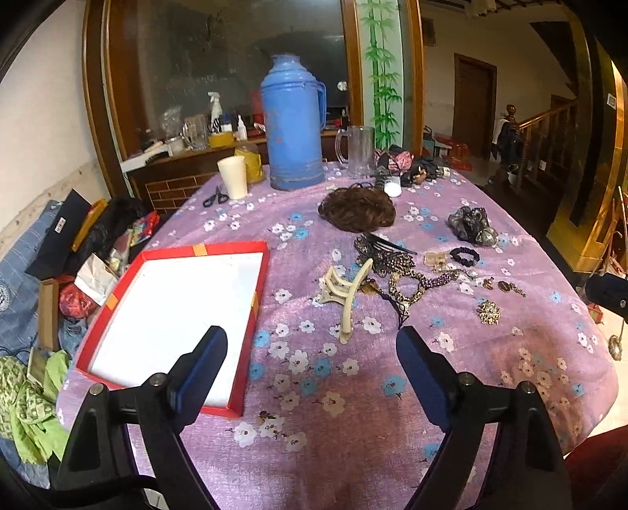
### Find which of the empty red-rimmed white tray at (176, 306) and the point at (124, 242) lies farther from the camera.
the point at (124, 242)

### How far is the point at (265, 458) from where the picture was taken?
roughly 6.4 in

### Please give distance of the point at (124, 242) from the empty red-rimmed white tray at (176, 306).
roughly 37.1 in

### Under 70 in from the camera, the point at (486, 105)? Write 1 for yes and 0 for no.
0

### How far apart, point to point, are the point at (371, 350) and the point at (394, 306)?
roughly 2.8 in

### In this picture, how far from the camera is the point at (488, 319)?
roughly 10.0 in

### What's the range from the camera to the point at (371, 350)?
roughly 9.9 in

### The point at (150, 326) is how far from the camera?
roughly 11.0 in

